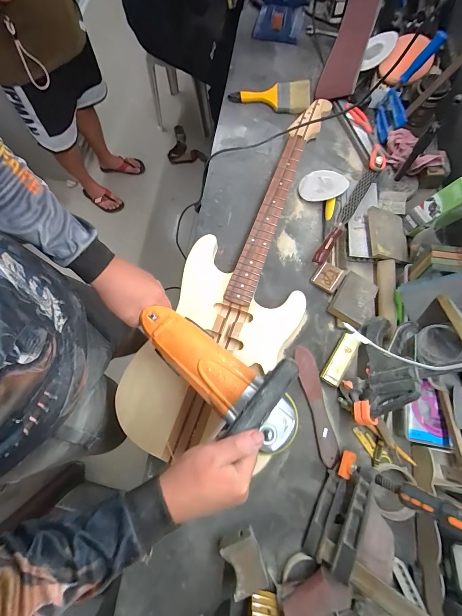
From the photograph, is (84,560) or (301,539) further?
(301,539)

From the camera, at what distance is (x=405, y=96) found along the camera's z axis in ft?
2.472

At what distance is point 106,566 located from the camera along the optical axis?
0.928 feet

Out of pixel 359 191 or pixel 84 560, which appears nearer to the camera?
pixel 84 560

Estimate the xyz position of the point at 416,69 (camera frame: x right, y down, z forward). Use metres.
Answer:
(0.460, -0.590, 0.706)

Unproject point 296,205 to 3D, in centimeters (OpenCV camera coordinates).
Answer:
(16.2, -25.5, 71.0)

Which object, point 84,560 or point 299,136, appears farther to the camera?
point 299,136

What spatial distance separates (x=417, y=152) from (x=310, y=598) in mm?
857

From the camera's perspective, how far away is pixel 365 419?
497 millimetres

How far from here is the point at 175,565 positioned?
0.492 m

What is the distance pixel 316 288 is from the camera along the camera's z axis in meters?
0.638

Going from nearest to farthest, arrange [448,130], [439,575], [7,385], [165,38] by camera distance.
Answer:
[7,385], [439,575], [448,130], [165,38]

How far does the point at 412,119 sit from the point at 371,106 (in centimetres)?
11.9

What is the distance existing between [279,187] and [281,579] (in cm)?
77.2

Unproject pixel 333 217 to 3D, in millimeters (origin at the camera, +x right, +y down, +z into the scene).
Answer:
(238, -210, 665)

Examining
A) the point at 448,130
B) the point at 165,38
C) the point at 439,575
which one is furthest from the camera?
the point at 165,38

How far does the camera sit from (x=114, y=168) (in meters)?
1.655

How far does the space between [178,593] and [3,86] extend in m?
1.480

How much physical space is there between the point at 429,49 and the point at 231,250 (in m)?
0.661

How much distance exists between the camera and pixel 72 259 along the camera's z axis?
40.2 centimetres

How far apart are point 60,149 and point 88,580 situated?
4.574ft

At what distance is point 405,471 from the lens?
1.683ft

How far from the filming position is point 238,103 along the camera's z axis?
32.35 inches
